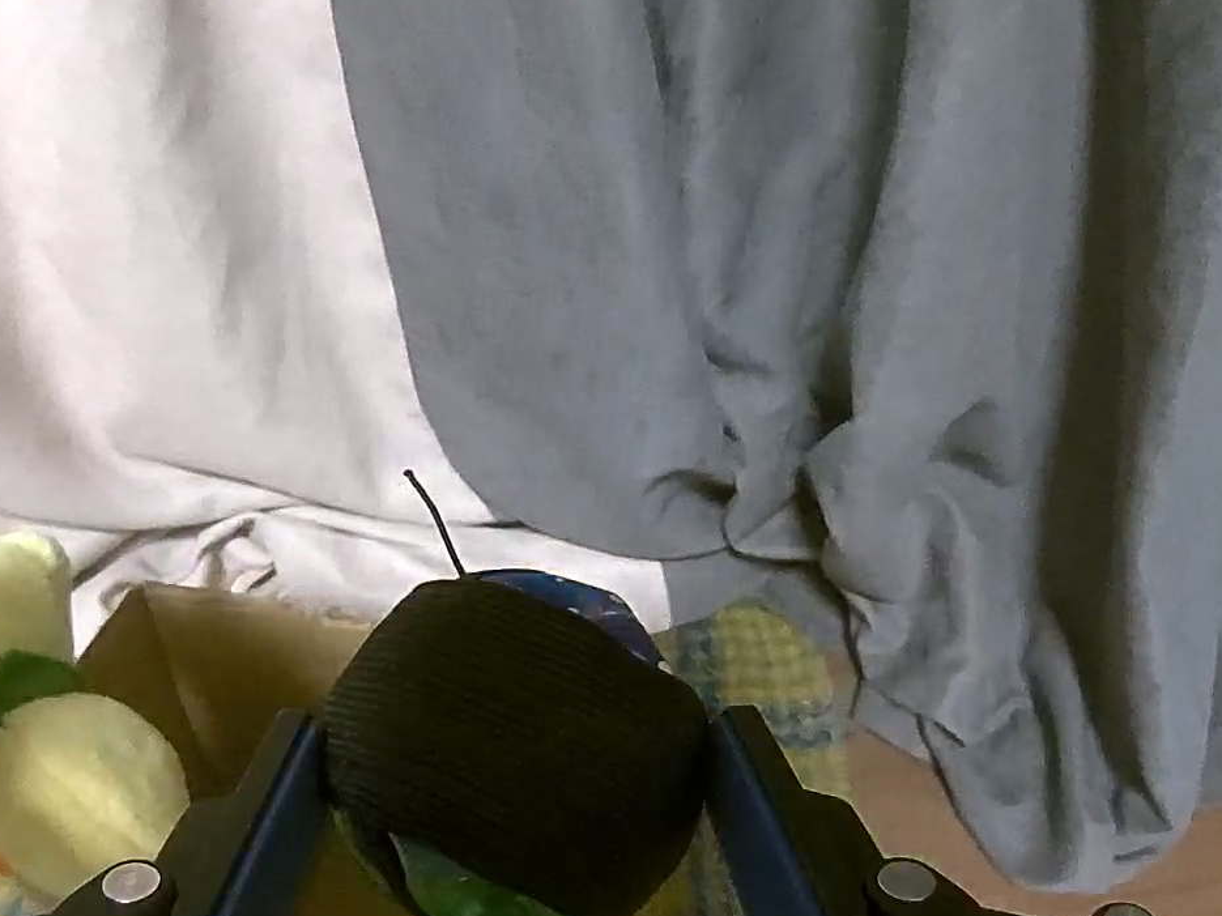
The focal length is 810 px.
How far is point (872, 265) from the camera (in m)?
0.314
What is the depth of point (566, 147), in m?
0.333
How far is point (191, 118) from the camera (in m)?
0.349
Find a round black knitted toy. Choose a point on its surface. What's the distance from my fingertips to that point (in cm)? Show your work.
Where the fingertips would meet: pixel (516, 738), depth ~ 12.9 cm
Round black knitted toy: pixel (492, 729), depth ~ 9.9 cm
Forward = object depth - fingertip depth = 9.9 - 12.9 = -3.0 cm
Right of the fingertips ~ -0.3 cm
Down from the fingertips ~ -1.0 cm
Total distance = sqrt(forward**2 + right**2 + down**2) = sqrt((-3.0)**2 + (-0.3)**2 + (-1.0)**2) = 3.2 cm
